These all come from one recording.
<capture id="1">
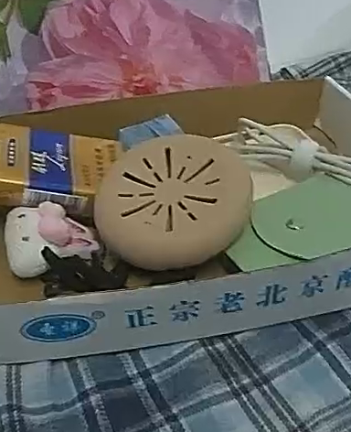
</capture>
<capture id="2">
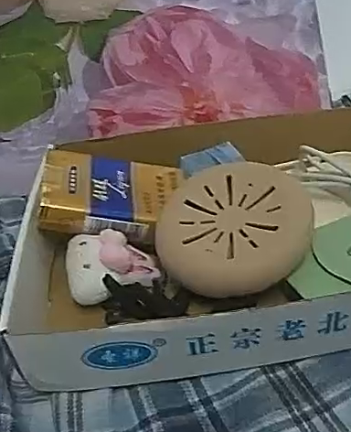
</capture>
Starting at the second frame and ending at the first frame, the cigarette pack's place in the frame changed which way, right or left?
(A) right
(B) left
B
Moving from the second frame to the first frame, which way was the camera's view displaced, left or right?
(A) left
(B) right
B
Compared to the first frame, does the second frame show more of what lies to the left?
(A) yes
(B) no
A
